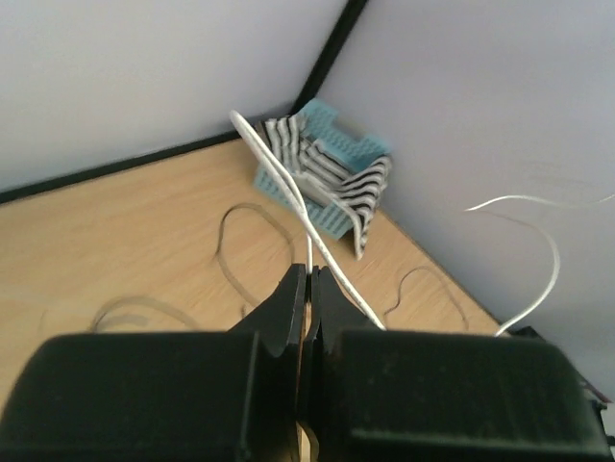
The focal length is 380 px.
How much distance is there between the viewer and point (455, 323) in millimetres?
718

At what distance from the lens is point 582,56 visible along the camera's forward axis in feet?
1.95

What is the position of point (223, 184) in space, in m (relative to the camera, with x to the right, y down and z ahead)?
(-0.150, -0.084, 0.665)

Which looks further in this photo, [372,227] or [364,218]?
[372,227]

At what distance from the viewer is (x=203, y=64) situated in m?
0.60

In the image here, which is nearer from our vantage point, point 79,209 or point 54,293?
point 54,293

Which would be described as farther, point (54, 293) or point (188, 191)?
point (188, 191)

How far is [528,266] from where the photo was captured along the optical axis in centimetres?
77.1

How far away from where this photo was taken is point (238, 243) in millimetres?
601

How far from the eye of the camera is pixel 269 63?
722 millimetres

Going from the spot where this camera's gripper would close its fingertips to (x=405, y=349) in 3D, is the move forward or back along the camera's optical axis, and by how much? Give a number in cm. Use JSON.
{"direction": "back", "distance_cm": 11.6}

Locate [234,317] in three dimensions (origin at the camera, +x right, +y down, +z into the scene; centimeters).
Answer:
(-10.1, 11.7, 51.9)

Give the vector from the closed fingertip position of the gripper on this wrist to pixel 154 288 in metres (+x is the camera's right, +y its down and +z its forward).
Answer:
(-0.195, 0.056, 0.341)

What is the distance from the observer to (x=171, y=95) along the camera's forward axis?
23.44 inches

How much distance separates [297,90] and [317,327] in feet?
2.88

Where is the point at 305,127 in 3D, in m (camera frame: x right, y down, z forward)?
(-0.007, -0.238, 0.861)

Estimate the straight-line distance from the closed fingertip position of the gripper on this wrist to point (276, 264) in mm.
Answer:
465

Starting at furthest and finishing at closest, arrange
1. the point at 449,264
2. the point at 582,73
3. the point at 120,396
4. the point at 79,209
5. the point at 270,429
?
the point at 449,264
the point at 582,73
the point at 79,209
the point at 270,429
the point at 120,396

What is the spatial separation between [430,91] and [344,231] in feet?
1.11

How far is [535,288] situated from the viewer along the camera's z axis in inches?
30.74

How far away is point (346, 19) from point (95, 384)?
0.88 m

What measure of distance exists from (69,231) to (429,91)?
0.67 meters

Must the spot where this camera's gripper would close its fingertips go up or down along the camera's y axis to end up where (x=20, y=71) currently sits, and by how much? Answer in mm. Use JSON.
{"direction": "up", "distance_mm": 190}

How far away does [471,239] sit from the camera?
2.686ft

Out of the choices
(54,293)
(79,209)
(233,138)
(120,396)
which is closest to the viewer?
(120,396)

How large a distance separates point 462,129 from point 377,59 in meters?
0.23

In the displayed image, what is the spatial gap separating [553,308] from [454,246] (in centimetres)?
23.2
